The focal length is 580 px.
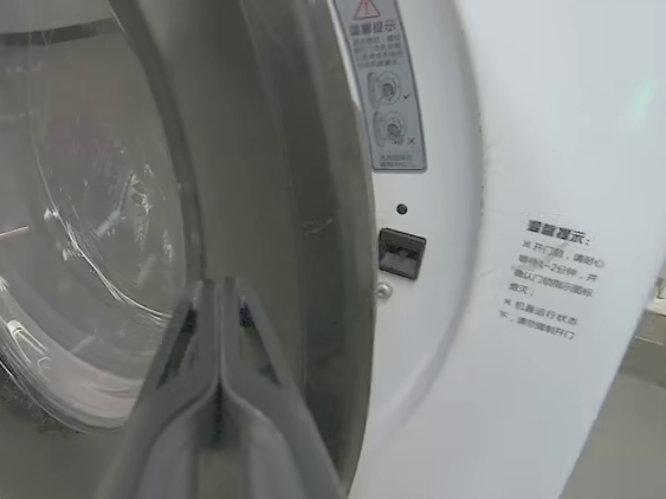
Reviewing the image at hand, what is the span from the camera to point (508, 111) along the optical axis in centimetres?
23.4

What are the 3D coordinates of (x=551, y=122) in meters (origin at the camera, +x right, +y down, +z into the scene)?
(0.077, -0.047, 0.231)

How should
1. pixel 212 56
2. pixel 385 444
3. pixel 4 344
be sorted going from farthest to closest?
pixel 4 344
pixel 385 444
pixel 212 56

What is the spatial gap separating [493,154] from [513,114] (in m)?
0.017

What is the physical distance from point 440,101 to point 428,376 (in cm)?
13.0

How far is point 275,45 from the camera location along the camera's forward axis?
13.5 cm

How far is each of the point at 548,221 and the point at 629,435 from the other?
2.681ft

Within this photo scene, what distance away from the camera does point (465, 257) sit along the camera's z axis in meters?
0.274

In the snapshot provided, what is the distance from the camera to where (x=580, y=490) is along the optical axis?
2.685 feet

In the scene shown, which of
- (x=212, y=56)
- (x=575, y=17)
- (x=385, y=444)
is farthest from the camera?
(x=385, y=444)

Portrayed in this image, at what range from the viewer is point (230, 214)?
159mm

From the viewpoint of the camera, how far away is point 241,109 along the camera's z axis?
0.469 ft

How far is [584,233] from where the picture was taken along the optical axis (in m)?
0.241

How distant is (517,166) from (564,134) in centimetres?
2.0

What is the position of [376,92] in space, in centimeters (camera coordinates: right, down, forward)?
(1.8, -6.9, 26.2)

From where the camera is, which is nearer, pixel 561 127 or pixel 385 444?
pixel 561 127

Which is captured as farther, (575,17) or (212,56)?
(575,17)

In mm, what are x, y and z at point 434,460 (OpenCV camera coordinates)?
(45, 101, 307)

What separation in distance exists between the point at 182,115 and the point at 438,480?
0.233 m

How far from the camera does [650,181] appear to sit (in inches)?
8.93

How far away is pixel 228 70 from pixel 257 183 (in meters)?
0.030

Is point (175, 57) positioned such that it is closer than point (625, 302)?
Yes

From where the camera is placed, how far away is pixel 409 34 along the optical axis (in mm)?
247
